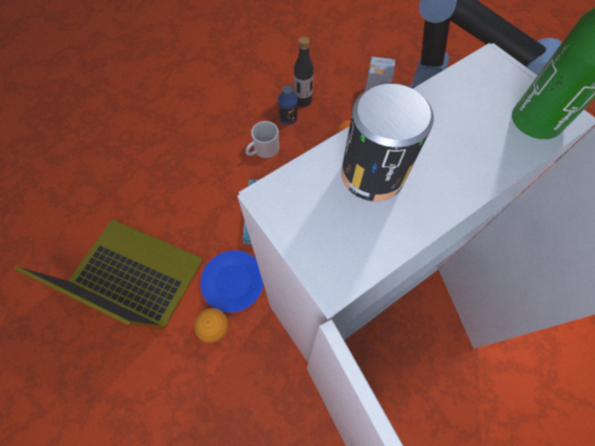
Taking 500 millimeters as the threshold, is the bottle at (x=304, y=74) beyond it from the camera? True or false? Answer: true
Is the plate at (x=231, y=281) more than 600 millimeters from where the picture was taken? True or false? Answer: true
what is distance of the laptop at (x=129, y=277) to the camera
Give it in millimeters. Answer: around 983 millimeters
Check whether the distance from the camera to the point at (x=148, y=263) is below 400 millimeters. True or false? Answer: false
